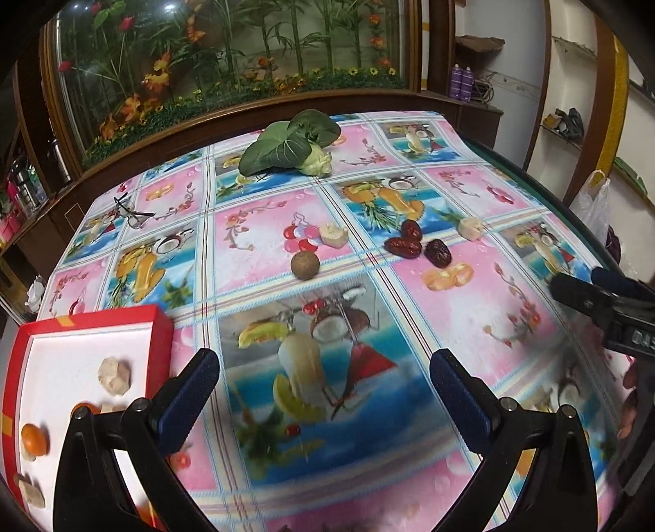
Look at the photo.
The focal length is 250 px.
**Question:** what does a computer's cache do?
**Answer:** It keeps recently or often used data somewhere fast so it can be reached again quickly.

**Question:** Work out which of the surface at (497, 352) and the surface at (534, 290) is closer to the camera.
**Answer:** the surface at (497, 352)

**Question:** Am I right that the surface at (196, 443) is closer to the camera than the leafy green vegetable @ (287, 143), or not? Reply YES or NO.
**Answer:** YES

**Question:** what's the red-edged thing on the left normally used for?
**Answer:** It's a tray, normally used for holding or carrying small items.

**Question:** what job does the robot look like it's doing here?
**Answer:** It looks like it's picking up small food-like items and sorting them between the table and the tray.

**Question:** Depth of the red-rimmed white tray @ (160, 327) from the viewer? Use centimeters.
**Answer:** 14.6 cm

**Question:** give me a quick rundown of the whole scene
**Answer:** A table with a colourful fruit-and-drinks patterned cloth has a leafy green vegetable and several small brown and beige items on it. A red-edged white tray with a few more small items sits at the left, and black gripper jaws reach in from the bottom. Behind the table there's a glass-fronted display of plants and flowers, with shelves off to the right.

